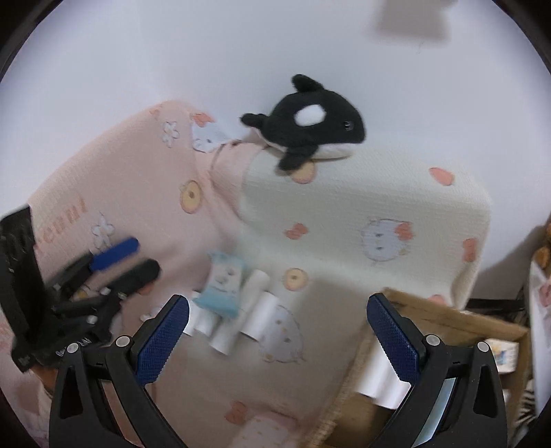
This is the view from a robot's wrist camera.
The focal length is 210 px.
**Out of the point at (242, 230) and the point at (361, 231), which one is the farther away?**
point at (242, 230)

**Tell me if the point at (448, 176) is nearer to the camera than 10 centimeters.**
No.

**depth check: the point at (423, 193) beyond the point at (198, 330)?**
No.

